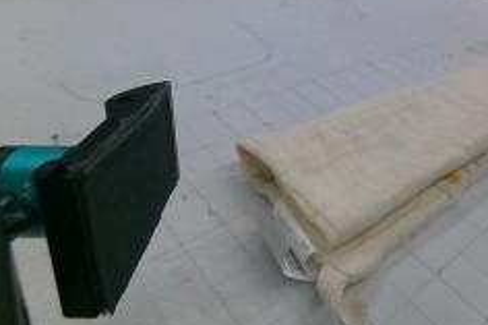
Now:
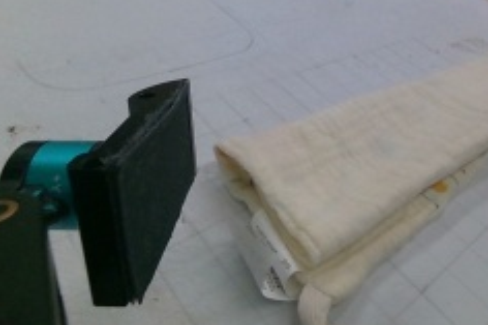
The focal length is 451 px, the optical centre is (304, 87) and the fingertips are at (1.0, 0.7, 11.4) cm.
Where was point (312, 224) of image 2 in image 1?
[327, 209]
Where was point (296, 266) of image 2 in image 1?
[314, 247]
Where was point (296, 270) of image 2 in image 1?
[314, 251]
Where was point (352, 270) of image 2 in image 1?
[368, 252]
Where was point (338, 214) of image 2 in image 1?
[352, 201]
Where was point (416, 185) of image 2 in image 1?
[428, 174]
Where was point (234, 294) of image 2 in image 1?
[258, 275]
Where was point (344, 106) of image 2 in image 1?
[357, 106]
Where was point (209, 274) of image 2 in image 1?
[235, 258]
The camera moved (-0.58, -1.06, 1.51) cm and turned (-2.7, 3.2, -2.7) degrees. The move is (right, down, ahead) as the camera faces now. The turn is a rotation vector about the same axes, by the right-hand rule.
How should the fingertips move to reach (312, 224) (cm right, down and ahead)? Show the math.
Same point in image 1: (327, 209)
Lens distortion: small
Corrected for the turn = (327, 209) rotated by (2.7, -3.2, 2.7) degrees = (296, 187)
Shift in y = 187 - 224 = -37 px
Pixels from centre = 187 - 87 = 100 px
Depth = (focal length · move down - pixels from centre · move ahead) / shift = (451 · (-1.06) - 100 · 1.51) / (-37) = (-478.06 - 151) / (-37) = -629.06 / (-37) = 17.0 cm
Right of the camera = (x - centre x) · depth / focal length = (312 - 304) · 17.0 / 451 = 0.3 cm
Down from the camera = (y - centre y) · depth / focal length = (224 - 87) · 17.0 / 451 = 5.2 cm
From the fingertips = (right, down, depth) - fingertips = (0.3, 5.2, 17.0) - (1.0, 0.7, 11.4) = (-0.7, 4.5, 5.6) cm
Between the fingers? no
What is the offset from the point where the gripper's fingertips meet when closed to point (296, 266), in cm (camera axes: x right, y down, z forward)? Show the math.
Same point in image 1: (314, 247)
Lens distortion: small
Corrected for the turn = (314, 247) rotated by (2.7, -3.2, 2.7) degrees = (282, 223)
Shift in y = 223 - 266 = -43 px
Pixels from centre = 223 - 87 = 136 px
Depth = (focal length · move down - pixels from centre · move ahead) / shift = (451 · (-1.06) - 136 · 1.51) / (-43) = (-478.06 - 205.36) / (-43) = -683.42 / (-43) = 15.9 cm
Right of the camera = (x - centre x) · depth / focal length = (296 - 304) · 15.9 / 451 = -0.3 cm
Down from the camera = (y - centre y) · depth / focal length = (266 - 87) · 15.9 / 451 = 6.3 cm
From the fingertips = (right, down, depth) - fingertips = (-0.3, 6.3, 15.9) - (1.0, 0.7, 11.4) = (-1.3, 5.6, 4.5) cm
Between the fingers? no
